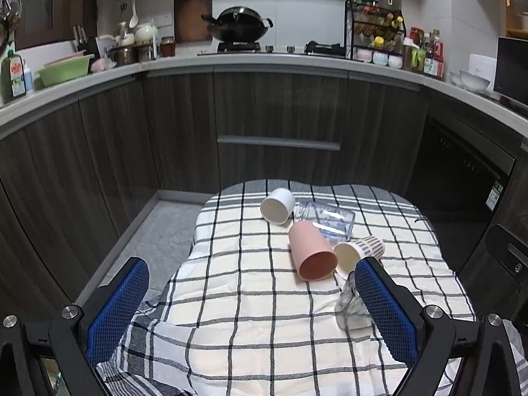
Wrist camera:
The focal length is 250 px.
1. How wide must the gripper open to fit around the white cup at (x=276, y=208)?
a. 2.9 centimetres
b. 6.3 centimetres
b
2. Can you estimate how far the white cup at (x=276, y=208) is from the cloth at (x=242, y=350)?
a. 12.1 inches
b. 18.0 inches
a
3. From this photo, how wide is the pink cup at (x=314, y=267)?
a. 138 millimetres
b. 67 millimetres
b
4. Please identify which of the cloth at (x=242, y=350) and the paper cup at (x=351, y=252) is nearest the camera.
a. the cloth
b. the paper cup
a
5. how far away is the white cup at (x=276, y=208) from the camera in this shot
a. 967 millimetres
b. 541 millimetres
b
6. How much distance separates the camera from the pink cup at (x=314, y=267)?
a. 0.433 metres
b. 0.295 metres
a
